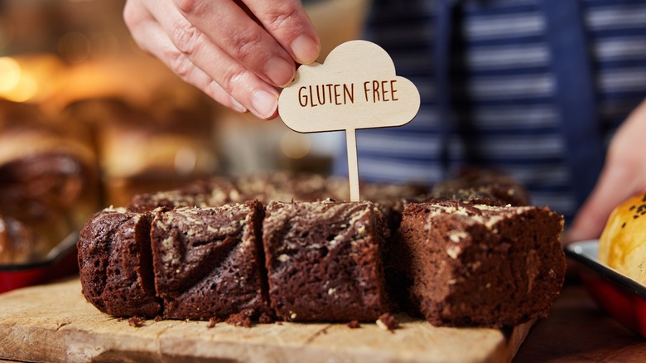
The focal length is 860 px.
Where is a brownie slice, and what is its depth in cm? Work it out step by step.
Pixel: (482, 263)
Endpoints: (401, 249), (565, 269)
Apparent span = √((565 − 401)² + (269 − 249)²) = 165 px
Actual span ≈ 7.3 cm
Distance = focal length × actual span ÷ apparent span = 860 × 7.3 ÷ 165 = 38.0 cm
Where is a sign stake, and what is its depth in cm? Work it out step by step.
Pixel: (349, 97)
Endpoints: (278, 112), (412, 84)
Apparent span = √((412 − 278)² + (112 − 84)²) = 137 px
Actual span ≈ 6.7 cm
Distance = focal length × actual span ÷ apparent span = 860 × 6.7 ÷ 137 = 42.1 cm
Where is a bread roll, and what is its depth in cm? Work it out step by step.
Pixel: (626, 239)
Endpoints: (624, 273), (630, 198)
Apparent span = √((630 − 624)² + (273 − 198)²) = 75 px
Actual span ≈ 3.9 cm
Distance = focal length × actual span ÷ apparent span = 860 × 3.9 ÷ 75 = 44.7 cm
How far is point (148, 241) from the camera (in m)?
0.41
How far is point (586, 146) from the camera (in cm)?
61.2
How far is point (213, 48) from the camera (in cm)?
42.7
